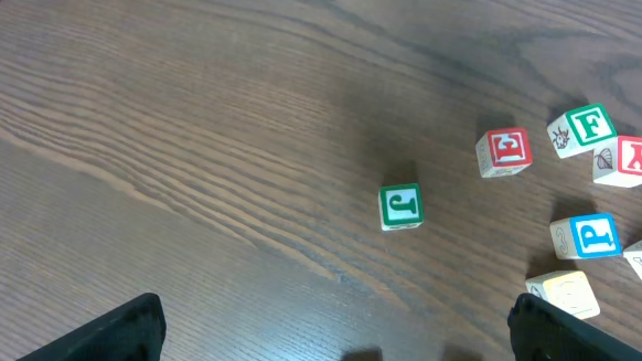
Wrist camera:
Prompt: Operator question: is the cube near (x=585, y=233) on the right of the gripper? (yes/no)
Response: Yes.

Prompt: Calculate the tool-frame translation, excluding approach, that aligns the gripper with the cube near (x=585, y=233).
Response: Right 181 mm, then down 69 mm.

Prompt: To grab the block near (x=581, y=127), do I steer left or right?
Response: Right.

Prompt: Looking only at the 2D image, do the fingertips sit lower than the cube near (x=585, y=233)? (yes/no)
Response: Yes.

